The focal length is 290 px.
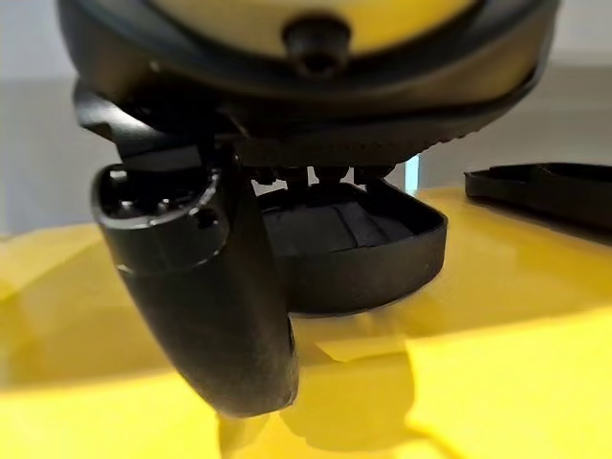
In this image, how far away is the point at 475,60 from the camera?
47 mm

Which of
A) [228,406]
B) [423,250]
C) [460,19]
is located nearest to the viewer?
[460,19]

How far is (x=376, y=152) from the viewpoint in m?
0.071

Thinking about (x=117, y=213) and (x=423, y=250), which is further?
(x=423, y=250)

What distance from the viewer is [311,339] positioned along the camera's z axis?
141 millimetres

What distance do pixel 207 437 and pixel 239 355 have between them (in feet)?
0.185

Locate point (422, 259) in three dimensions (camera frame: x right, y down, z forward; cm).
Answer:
(6.3, 1.1, 15.6)

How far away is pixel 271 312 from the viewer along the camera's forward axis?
0.232ft

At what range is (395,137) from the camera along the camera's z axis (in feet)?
0.195

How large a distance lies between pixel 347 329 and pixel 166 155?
120mm

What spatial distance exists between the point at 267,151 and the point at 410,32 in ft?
0.118

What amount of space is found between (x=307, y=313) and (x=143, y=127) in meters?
0.113

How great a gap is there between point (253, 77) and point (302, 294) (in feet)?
0.359

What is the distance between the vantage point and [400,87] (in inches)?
1.92

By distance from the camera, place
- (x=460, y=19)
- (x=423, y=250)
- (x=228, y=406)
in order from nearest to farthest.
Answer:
(x=460, y=19) → (x=228, y=406) → (x=423, y=250)

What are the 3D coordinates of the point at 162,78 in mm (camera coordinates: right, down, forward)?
(-25, -28, 50)

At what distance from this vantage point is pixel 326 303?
14.7cm

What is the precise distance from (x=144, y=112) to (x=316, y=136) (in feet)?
0.109

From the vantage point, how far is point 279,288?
7.4cm

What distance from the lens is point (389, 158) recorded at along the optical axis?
0.247ft

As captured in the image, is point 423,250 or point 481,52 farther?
point 423,250

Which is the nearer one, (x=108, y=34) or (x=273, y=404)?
(x=108, y=34)

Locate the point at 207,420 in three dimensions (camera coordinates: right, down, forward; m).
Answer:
(-0.036, 0.066, 0.105)
